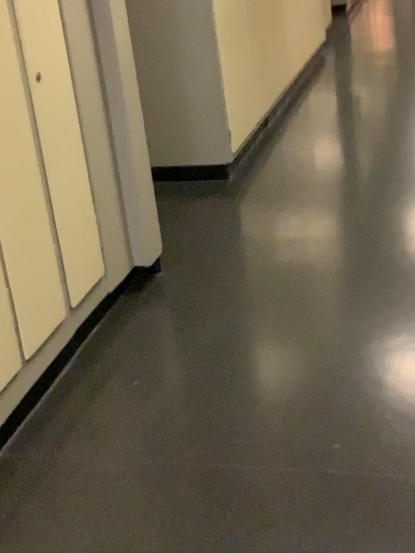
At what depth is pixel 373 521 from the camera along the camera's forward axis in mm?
2095

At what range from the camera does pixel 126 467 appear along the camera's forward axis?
241 centimetres

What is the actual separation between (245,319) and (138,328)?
39cm

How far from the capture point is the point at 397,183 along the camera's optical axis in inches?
167

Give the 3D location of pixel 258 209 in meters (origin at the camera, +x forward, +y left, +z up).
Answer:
(4.19, -0.24, 0.32)

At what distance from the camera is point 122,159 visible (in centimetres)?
333

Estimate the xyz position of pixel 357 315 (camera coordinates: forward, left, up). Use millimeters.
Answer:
(3063, -518, -135)

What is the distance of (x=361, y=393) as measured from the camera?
261cm

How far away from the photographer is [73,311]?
9.81 feet

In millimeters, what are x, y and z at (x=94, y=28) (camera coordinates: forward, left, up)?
(3046, 401, 874)

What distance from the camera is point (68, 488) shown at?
235 cm

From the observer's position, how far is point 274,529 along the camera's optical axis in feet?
6.93

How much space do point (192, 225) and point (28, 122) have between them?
157 cm

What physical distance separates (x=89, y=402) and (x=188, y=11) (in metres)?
2.39

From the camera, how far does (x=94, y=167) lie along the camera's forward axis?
311 cm
